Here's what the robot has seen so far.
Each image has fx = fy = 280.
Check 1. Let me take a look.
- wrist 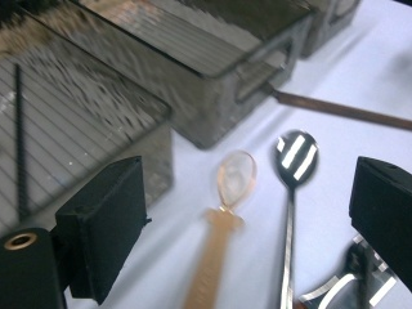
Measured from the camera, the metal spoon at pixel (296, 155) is 23 centimetres away.
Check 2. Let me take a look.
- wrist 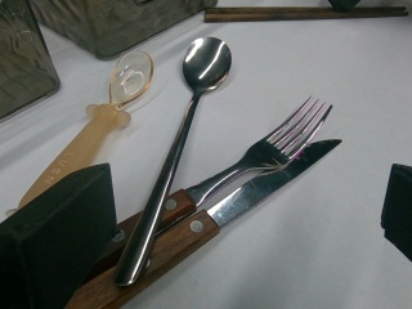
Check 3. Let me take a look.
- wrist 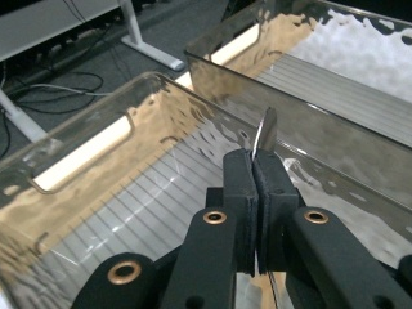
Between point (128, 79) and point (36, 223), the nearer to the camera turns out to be point (36, 223).
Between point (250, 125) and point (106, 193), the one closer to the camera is point (250, 125).
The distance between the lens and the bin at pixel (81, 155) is 22 centimetres.
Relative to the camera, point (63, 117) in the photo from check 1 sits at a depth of 25 centimetres.
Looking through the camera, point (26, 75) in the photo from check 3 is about 154 centimetres away.
